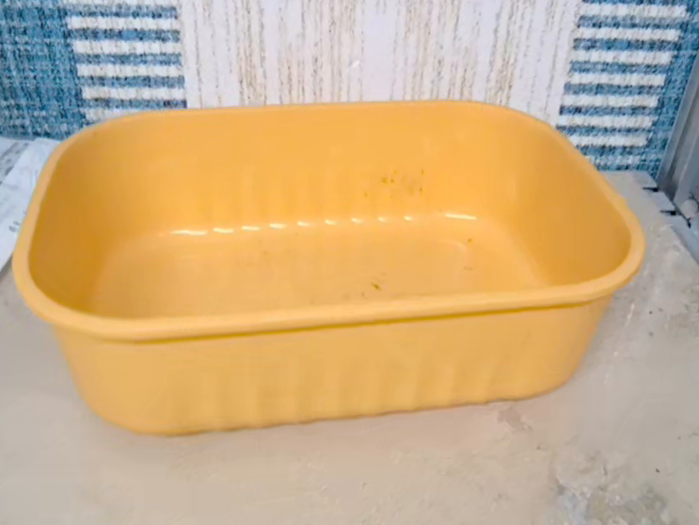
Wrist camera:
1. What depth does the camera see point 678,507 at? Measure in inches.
10.0 inches
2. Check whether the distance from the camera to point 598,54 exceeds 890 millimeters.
No
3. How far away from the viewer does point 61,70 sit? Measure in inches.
17.8 inches
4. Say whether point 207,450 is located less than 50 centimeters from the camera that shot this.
Yes
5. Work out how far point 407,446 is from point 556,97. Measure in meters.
0.295 meters
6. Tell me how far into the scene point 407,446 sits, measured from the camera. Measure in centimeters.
27.2 centimeters
